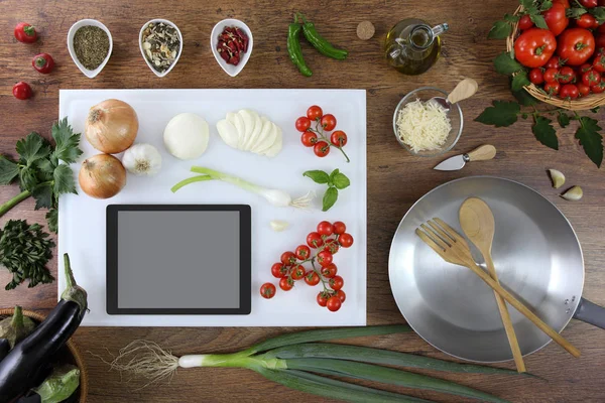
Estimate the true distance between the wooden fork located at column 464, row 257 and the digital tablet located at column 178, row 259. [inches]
about 18.0 inches
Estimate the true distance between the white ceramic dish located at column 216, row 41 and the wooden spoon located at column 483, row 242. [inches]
about 21.2 inches
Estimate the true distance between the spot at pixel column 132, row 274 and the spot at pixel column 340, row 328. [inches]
about 13.7 inches
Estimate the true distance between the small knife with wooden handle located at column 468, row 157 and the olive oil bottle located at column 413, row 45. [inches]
about 8.1 inches
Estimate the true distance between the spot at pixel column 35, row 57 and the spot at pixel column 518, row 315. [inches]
about 35.4 inches
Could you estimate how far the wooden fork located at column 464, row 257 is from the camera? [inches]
about 38.6 inches
